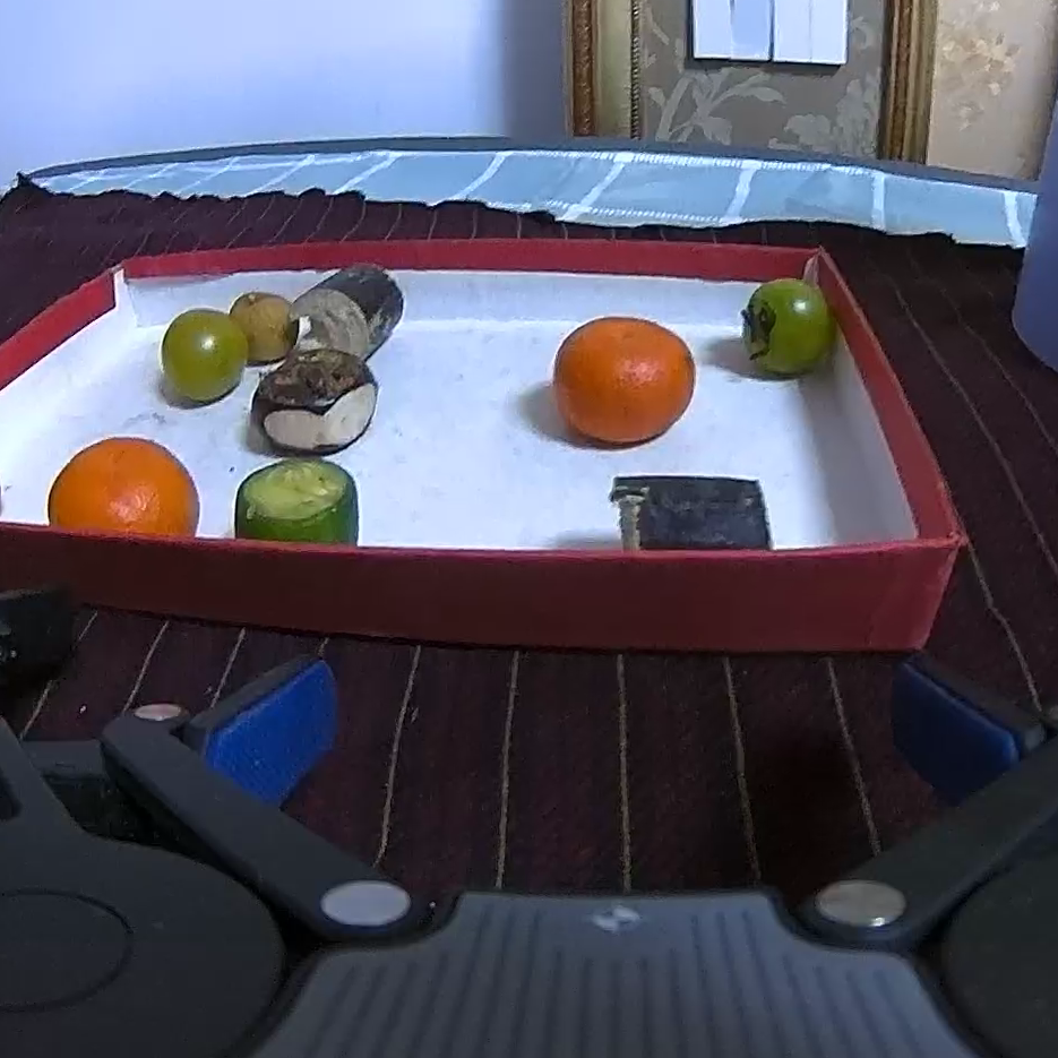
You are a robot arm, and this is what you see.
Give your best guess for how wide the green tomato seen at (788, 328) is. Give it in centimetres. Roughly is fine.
3 cm
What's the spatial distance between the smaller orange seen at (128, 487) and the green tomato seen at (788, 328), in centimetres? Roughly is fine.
21 cm
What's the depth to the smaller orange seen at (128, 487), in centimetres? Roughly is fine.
19 cm
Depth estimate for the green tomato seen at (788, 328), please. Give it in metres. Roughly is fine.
0.28 m
